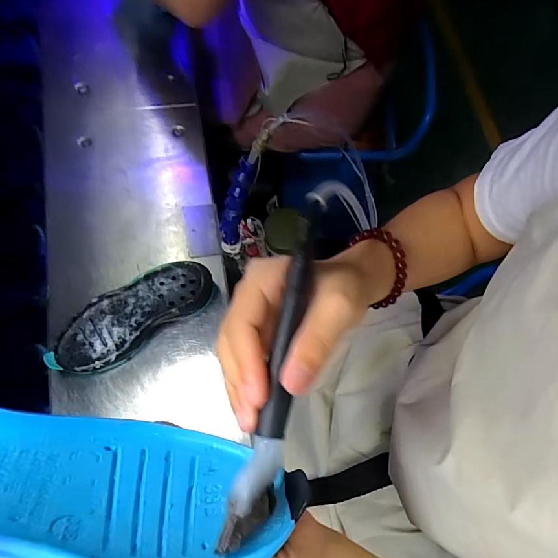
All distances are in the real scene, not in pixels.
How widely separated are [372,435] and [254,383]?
0.26 m

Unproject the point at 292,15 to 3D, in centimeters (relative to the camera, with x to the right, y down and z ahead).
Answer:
(3.1, -42.9, 73.9)

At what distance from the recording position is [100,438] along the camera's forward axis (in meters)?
0.21

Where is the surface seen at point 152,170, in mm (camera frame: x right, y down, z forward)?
(-189, -158, 673)

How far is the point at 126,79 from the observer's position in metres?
0.74

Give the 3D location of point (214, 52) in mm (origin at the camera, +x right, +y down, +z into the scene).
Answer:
(-119, -443, 899)

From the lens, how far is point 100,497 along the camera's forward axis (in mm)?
183

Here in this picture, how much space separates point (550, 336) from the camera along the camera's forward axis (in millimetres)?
172

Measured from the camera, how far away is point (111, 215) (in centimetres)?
64.7

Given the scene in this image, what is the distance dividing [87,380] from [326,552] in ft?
1.41

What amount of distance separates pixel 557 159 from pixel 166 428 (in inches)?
10.68

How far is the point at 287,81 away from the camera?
0.80 m

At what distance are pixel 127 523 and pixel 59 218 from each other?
1.809 feet

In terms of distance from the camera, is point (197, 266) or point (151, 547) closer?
point (151, 547)

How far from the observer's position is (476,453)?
0.20 m

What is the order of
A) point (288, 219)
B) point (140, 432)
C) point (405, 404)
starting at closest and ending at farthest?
point (140, 432) → point (405, 404) → point (288, 219)

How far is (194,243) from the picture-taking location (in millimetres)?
615

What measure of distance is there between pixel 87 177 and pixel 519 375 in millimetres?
656

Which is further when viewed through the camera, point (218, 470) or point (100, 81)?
point (100, 81)

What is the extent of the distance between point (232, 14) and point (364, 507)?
2.797 ft

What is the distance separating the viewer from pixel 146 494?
0.19 m

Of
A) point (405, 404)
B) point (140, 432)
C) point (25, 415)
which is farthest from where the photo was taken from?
point (405, 404)

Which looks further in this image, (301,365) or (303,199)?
(303,199)
